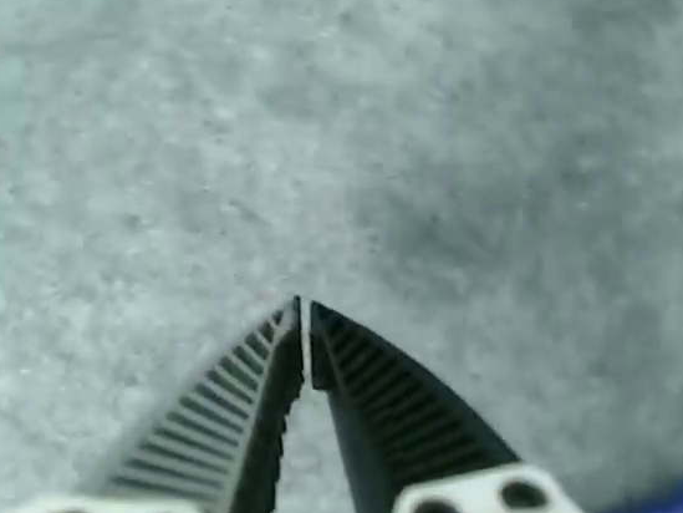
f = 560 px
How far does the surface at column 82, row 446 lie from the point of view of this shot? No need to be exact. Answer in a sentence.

The camera sees the surface at column 82, row 446 at a depth of 7 inches.

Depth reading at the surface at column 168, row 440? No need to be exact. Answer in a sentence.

The camera sees the surface at column 168, row 440 at a depth of 3 inches.

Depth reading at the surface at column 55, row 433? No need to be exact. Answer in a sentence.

The camera sees the surface at column 55, row 433 at a depth of 7 inches.

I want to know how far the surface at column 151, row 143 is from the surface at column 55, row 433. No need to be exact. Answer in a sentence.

The surface at column 151, row 143 and the surface at column 55, row 433 are 4 inches apart.

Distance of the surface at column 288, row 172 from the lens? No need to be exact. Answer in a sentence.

From where the picture was taken, the surface at column 288, row 172 is about 6 inches away.

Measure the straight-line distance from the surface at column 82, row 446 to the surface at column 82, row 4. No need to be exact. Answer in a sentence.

Measured in 3D, the distance from the surface at column 82, row 446 to the surface at column 82, row 4 is 5 inches.

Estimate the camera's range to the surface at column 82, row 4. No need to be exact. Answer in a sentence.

The estimated depth of the surface at column 82, row 4 from the camera is 6 inches.

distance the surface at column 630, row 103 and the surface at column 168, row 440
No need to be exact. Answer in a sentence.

In the real scene, the surface at column 630, row 103 and the surface at column 168, row 440 are separated by 5 inches, point to point.

